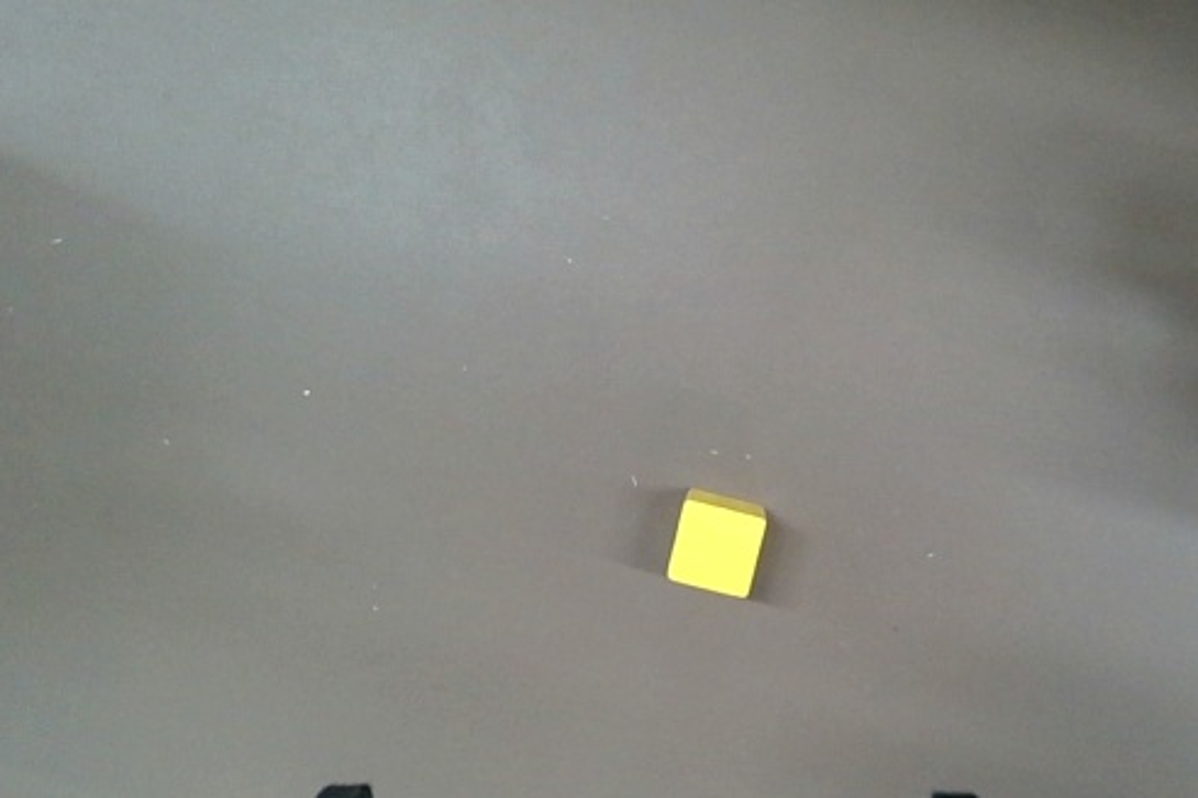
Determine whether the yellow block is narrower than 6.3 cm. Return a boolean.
True

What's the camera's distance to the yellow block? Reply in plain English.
The yellow block appears at a camera distance of 55 cm.

